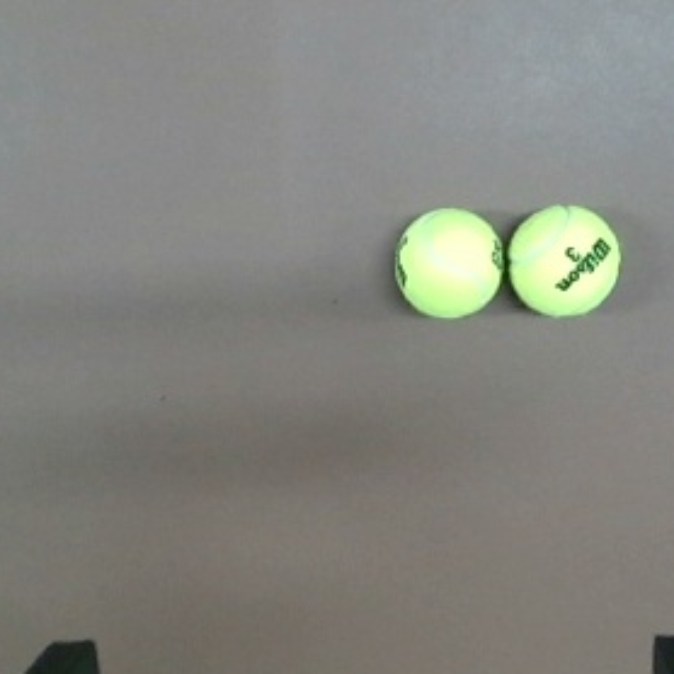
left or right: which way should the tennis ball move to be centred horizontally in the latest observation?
left

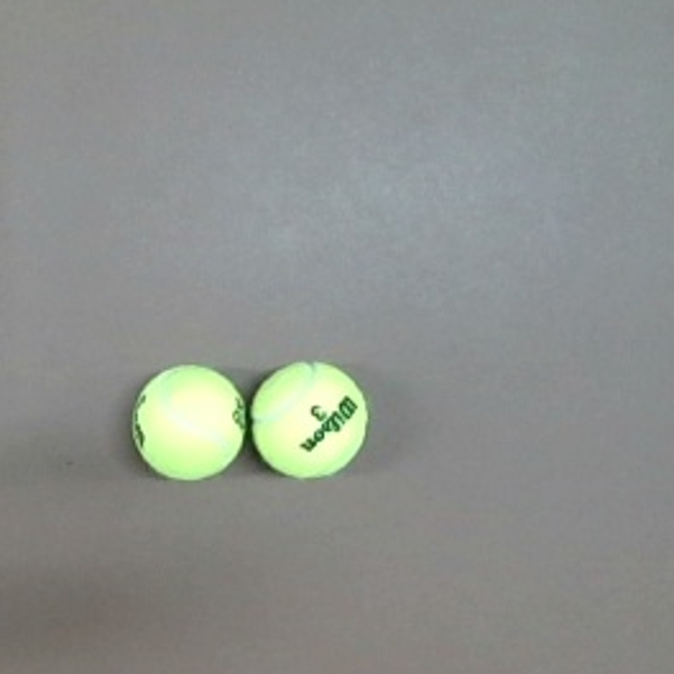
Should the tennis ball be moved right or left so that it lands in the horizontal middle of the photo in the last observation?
right

